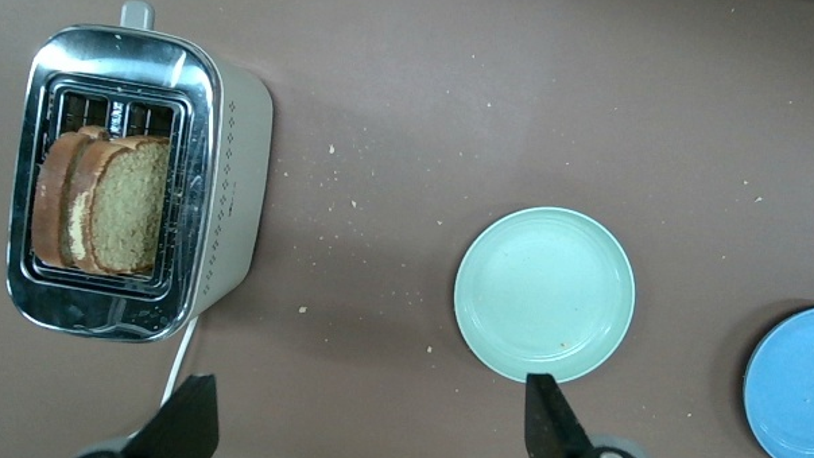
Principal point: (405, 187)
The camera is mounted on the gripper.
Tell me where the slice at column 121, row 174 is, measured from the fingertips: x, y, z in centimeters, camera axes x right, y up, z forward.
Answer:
(-19.8, 7.2, 21.6)
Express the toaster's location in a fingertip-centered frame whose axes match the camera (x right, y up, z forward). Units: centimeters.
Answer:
(-20.2, 14.5, 23.6)
